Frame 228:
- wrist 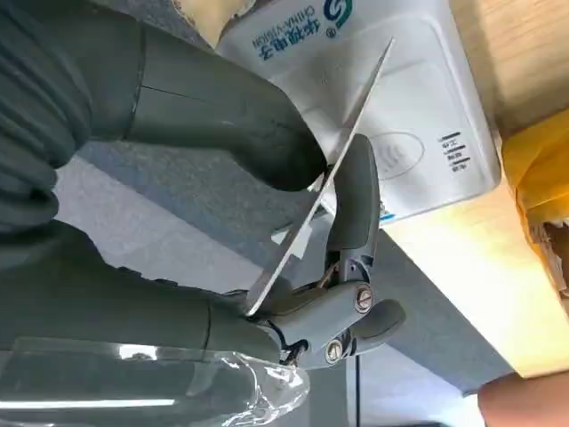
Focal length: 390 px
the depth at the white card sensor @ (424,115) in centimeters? 15.3
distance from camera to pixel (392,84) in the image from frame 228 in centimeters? 14.6
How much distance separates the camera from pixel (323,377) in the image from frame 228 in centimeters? 119.1
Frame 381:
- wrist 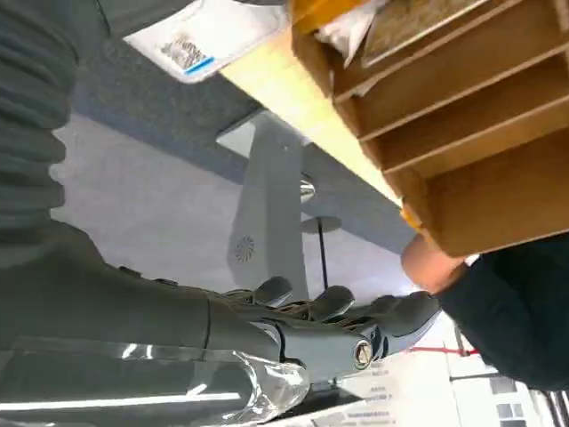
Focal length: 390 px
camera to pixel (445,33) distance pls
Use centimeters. 14.8
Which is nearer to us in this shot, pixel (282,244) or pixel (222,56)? pixel (222,56)
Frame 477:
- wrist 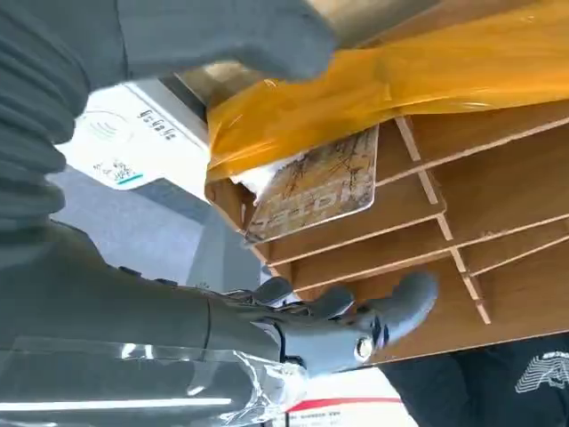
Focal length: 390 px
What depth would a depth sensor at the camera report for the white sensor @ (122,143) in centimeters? 22.1
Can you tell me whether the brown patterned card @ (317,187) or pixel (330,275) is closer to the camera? brown patterned card @ (317,187)
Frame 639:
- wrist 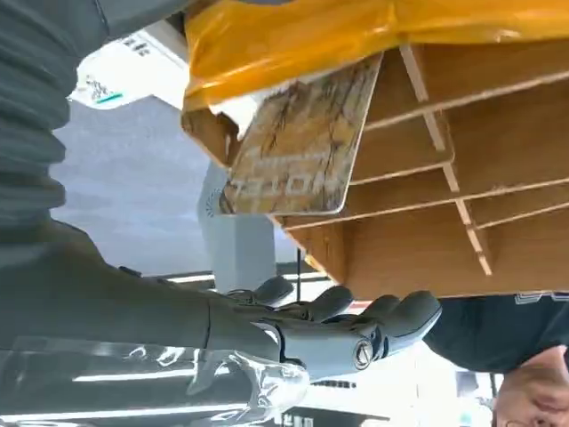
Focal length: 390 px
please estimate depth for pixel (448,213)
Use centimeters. 23.6
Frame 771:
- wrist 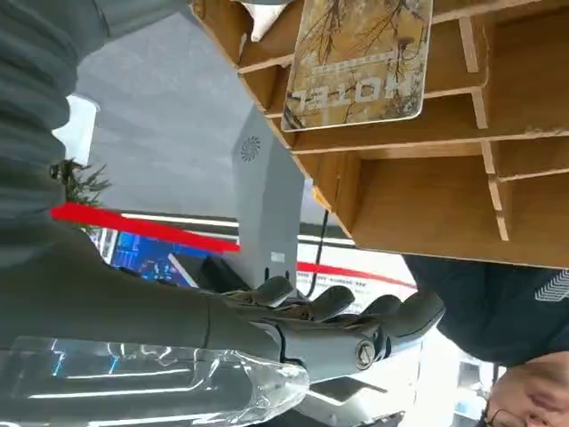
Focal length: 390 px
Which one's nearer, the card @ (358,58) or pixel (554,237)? card @ (358,58)
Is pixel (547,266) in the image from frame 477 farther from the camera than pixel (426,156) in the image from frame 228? Yep
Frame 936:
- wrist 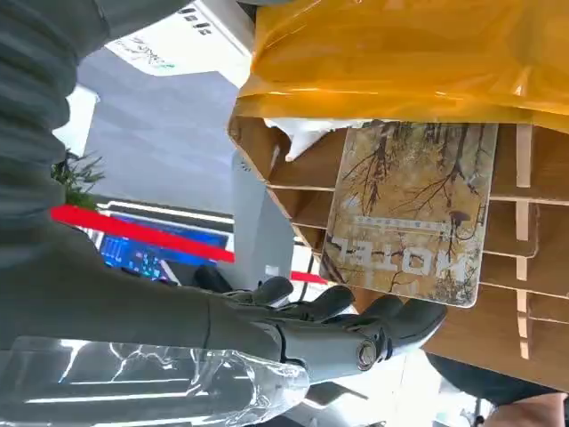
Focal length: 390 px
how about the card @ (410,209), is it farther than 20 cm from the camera Nope
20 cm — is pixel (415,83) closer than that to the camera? Yep
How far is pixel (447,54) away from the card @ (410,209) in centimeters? 4.6
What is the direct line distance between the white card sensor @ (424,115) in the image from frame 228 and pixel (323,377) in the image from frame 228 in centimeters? 117.8
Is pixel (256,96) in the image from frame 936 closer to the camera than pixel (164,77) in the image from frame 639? Yep
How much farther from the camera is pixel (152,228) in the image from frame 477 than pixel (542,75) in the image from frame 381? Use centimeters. 190.7
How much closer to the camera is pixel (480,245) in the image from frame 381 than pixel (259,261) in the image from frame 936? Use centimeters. 104.0
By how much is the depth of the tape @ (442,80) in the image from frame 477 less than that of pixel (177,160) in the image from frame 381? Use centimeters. 169.0
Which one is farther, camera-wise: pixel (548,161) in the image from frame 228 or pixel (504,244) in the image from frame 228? pixel (504,244) in the image from frame 228
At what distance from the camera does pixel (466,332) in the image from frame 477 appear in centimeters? 22.9
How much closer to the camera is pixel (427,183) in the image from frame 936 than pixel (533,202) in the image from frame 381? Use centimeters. 9.8
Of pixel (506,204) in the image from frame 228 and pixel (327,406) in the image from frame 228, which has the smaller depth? pixel (506,204) in the image from frame 228
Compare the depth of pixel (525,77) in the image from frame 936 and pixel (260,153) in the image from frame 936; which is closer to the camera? pixel (525,77) in the image from frame 936
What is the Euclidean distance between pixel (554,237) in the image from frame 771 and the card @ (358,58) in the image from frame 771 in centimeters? 13.5
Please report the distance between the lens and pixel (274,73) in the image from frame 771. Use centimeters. 18.6
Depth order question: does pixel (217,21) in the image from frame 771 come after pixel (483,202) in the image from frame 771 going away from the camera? Nope
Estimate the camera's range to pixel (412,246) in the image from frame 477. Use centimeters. 19.5
